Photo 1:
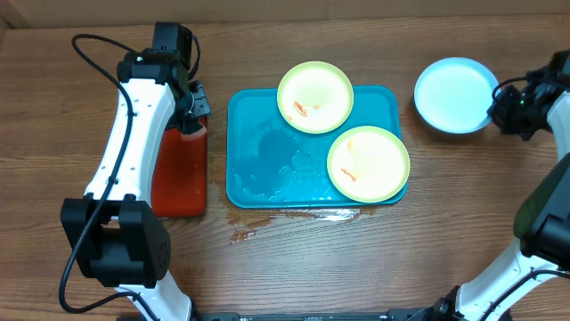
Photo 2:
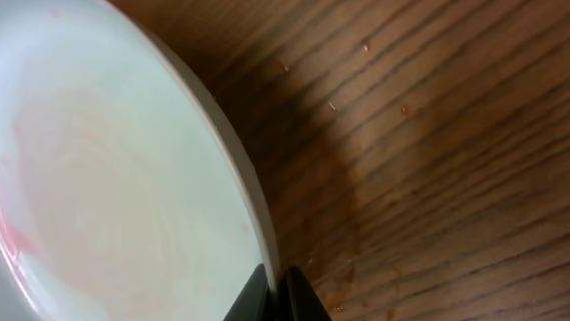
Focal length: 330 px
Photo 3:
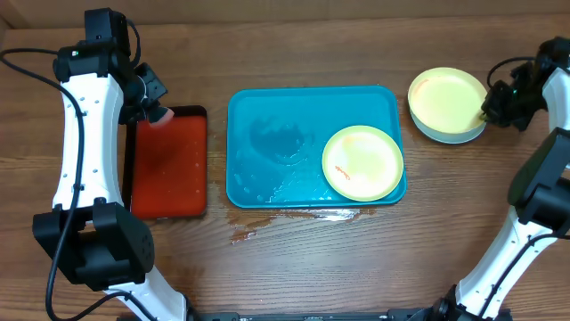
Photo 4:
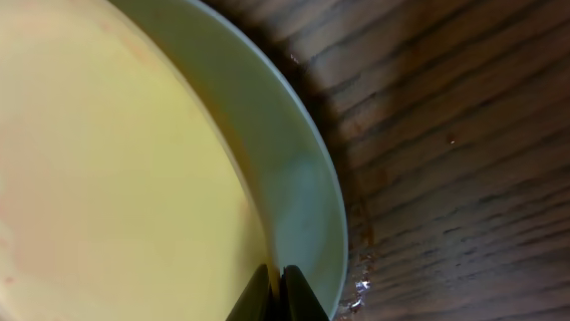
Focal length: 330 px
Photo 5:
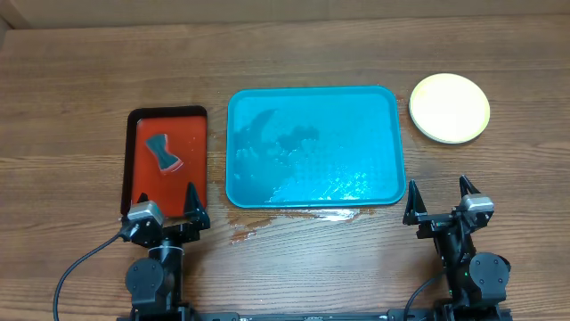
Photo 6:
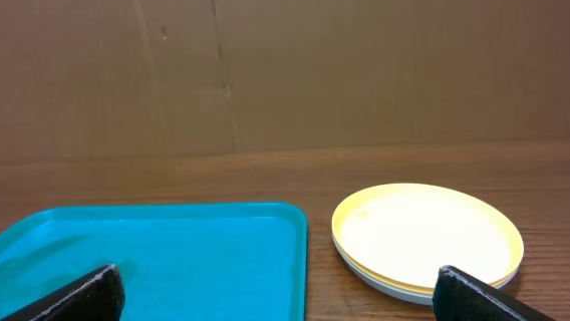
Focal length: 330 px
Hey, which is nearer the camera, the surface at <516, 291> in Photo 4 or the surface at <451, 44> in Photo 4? The surface at <451, 44> in Photo 4.
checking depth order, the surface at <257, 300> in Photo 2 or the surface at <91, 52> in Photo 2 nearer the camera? The surface at <257, 300> in Photo 2.
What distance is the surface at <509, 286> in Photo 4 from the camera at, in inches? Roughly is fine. 5 inches.
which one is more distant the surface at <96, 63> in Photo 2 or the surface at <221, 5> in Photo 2 The surface at <221, 5> in Photo 2.
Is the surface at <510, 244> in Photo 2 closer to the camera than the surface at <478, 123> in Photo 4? No.
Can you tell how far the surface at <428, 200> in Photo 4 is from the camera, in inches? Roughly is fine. 5 inches.
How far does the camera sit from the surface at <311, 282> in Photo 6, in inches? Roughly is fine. 13 inches.
